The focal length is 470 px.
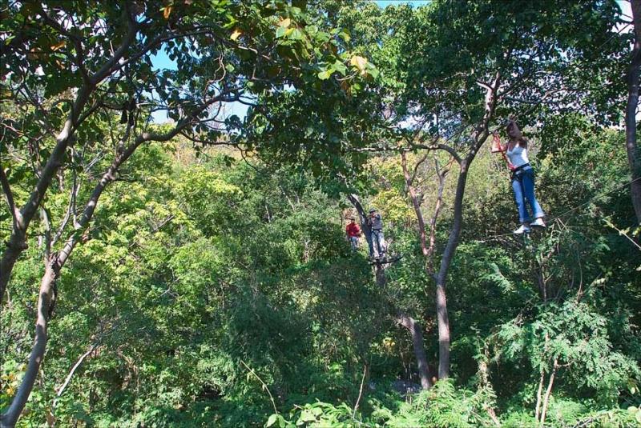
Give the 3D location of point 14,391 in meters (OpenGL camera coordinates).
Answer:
(-2.87, -1.67, -4.40)

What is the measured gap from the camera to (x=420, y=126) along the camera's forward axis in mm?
7824

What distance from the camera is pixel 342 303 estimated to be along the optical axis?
28.9ft

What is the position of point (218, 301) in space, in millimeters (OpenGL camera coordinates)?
(-2199, -1880, -10086)

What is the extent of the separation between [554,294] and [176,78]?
6650 mm

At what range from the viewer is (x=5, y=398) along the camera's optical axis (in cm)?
396

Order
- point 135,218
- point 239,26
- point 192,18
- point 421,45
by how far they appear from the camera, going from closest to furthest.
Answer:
point 239,26
point 192,18
point 421,45
point 135,218

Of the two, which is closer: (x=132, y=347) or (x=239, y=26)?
(x=239, y=26)

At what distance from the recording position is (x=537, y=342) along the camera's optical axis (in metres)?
7.01

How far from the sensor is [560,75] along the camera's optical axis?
7.08 meters

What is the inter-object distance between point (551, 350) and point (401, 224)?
818 centimetres

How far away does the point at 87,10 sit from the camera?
12.8ft

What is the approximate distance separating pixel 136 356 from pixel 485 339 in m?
6.24

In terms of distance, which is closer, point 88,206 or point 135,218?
point 88,206

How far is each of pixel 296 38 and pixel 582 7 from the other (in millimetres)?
4143

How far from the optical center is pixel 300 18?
9.93ft

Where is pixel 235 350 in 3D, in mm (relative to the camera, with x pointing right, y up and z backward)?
(-1251, -2016, -6934)

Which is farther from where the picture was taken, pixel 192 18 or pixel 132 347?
pixel 132 347

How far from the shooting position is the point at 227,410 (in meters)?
7.42

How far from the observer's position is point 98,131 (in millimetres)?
4328

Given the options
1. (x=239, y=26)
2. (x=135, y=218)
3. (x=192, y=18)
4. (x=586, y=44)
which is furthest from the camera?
(x=135, y=218)

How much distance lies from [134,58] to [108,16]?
2.36 ft

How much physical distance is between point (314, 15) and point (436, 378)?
9.96m
